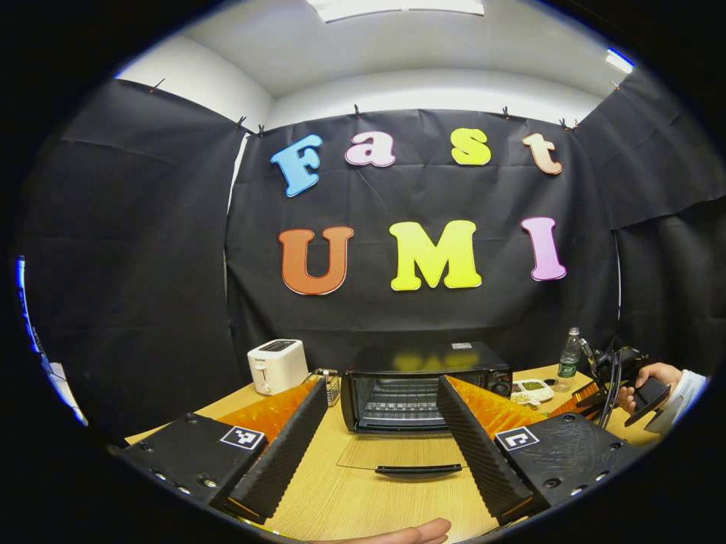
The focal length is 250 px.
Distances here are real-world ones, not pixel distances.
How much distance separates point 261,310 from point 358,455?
733mm

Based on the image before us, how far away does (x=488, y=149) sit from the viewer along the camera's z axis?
31.91 inches

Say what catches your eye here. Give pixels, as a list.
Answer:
- black metal oven (428,381)

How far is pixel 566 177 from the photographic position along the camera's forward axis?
2.239ft

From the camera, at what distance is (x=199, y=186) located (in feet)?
2.545

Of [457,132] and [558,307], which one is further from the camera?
[457,132]

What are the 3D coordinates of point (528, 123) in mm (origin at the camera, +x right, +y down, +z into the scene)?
(777, -843, 744)

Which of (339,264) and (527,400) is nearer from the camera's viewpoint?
(527,400)

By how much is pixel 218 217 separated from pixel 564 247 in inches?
55.61

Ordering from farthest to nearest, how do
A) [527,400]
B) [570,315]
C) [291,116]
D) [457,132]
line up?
[291,116] > [457,132] > [570,315] > [527,400]

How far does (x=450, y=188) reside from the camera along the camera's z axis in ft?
2.733

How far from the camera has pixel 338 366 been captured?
0.824 meters

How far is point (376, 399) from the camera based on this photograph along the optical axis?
502 mm

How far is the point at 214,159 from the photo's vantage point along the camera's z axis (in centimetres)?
82.6

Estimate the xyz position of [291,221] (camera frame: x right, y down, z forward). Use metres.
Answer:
(-0.292, -0.233, 0.930)

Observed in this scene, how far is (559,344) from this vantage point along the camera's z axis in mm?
659

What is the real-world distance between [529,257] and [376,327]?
0.626m

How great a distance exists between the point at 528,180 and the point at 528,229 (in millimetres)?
259
